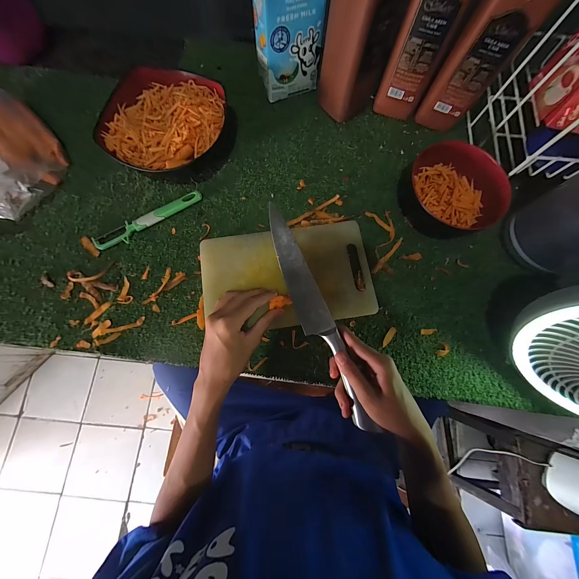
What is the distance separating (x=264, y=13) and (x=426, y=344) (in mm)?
515

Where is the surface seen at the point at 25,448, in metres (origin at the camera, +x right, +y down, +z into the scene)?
(-1.319, 0.791, 1.253)

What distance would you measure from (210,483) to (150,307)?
24.5cm

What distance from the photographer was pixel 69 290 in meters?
0.363

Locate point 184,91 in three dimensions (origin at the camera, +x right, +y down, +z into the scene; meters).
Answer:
(-0.165, -0.313, 0.397)

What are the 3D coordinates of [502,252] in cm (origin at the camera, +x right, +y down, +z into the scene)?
(33.8, -5.8, 40.0)

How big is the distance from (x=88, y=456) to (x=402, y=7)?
74.20 inches

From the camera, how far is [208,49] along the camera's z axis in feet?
1.615

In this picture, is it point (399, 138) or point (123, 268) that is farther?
point (399, 138)

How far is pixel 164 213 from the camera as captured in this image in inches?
15.46

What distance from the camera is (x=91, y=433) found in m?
1.266

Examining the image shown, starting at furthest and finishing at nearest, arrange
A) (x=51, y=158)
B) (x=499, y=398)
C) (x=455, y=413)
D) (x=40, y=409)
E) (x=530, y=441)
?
(x=40, y=409) → (x=455, y=413) → (x=530, y=441) → (x=51, y=158) → (x=499, y=398)

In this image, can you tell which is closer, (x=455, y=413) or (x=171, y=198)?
(x=171, y=198)

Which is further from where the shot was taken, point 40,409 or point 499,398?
point 40,409

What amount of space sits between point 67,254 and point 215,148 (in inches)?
11.27

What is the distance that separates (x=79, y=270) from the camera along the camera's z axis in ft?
1.223

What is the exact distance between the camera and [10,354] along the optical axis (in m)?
1.123

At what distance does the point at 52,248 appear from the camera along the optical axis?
0.384 m

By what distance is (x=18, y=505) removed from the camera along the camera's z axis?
119.4cm

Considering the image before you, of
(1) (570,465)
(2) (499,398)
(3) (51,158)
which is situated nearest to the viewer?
(2) (499,398)

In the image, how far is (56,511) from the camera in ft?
3.889

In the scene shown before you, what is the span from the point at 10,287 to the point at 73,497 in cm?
145.4

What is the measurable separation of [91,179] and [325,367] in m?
0.486
